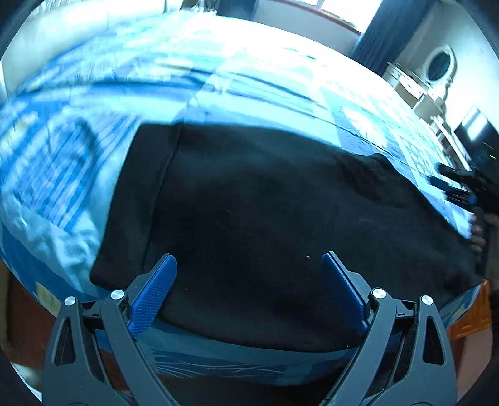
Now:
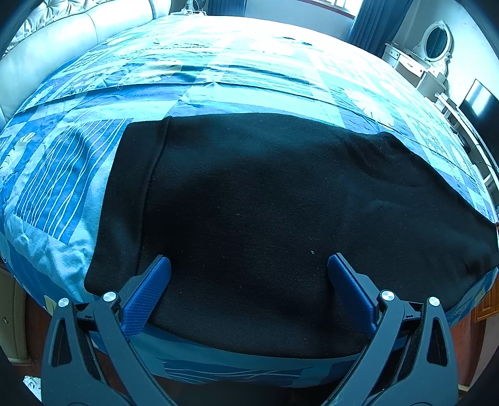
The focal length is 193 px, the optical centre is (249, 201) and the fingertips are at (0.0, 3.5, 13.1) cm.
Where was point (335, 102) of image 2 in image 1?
[334, 121]
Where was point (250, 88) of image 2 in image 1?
[256, 100]
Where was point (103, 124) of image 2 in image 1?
[111, 117]
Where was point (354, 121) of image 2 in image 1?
[350, 141]
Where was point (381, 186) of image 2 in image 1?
[370, 204]
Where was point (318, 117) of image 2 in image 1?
[317, 135]
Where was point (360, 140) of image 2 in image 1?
[354, 160]
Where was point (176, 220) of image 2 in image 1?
[186, 218]
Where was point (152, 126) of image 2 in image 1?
[165, 128]
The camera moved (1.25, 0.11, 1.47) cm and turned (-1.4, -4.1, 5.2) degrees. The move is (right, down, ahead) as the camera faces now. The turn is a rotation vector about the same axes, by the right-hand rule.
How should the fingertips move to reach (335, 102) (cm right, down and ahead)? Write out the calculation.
Match in image 1: (334, 121)
Lens distortion: too large to triangulate
Depth by eye ~ 25.3 cm
Right of the camera ~ 13.7 cm
Down from the camera ~ -15.6 cm
From the fingertips = (right, down, depth) - fingertips = (13.7, -15.6, 25.3) - (0.0, 3.5, 13.1) = (13.7, -19.1, 12.2) cm
Between the fingers? no
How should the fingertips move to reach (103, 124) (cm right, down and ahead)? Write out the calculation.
Match in image 1: (111, 117)
Lens distortion: too large to triangulate
Depth by eye ~ 17.2 cm
Right of the camera ~ -18.0 cm
Down from the camera ~ -9.5 cm
From the fingertips = (right, down, depth) - fingertips = (-18.0, -9.5, 17.2) - (0.0, 3.5, 13.1) = (-18.0, -13.0, 4.1) cm
Between the fingers? no
